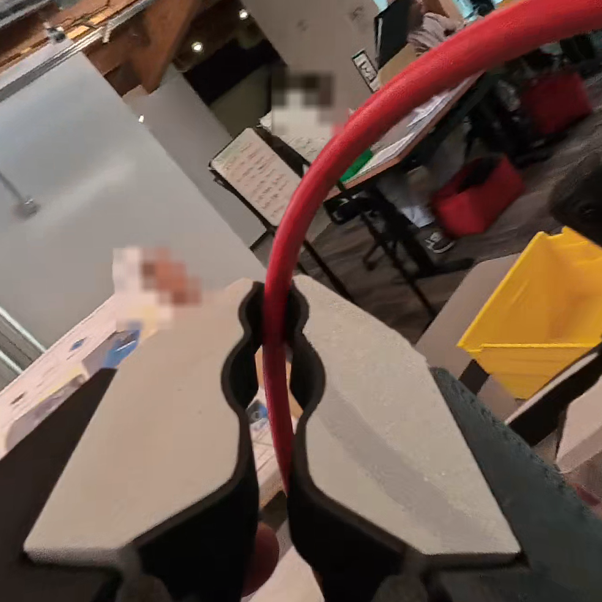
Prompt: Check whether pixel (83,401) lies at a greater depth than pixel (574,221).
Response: no

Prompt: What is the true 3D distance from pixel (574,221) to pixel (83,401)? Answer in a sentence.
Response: Pixel (83,401) lies at a distance from pixel (574,221) of about 27.9 cm.

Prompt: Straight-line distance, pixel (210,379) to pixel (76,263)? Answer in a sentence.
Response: distance from pixel (210,379) to pixel (76,263) is roughly 474.9 cm

